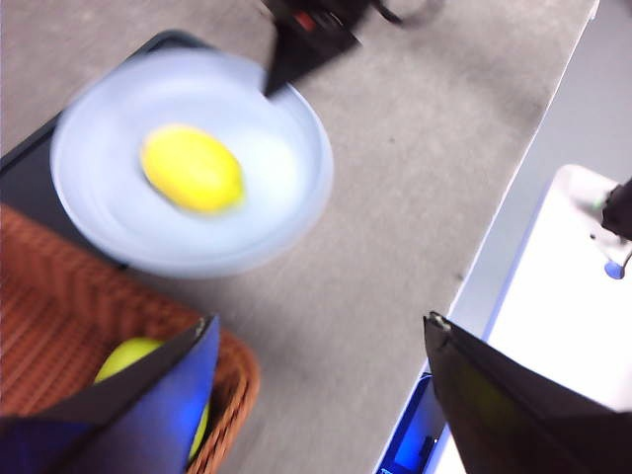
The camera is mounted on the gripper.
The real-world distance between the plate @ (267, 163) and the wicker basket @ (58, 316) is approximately 8 inches.
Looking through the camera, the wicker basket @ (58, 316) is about 14 inches away.
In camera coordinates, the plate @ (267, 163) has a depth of 16 inches.
